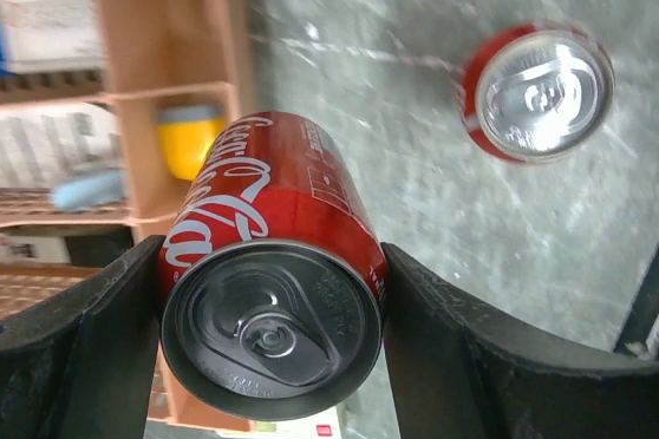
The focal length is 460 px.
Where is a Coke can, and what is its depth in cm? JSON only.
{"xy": [272, 263], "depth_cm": 10.8}
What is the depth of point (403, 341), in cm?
11.2
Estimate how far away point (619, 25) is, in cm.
27.7
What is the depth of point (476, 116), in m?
0.209
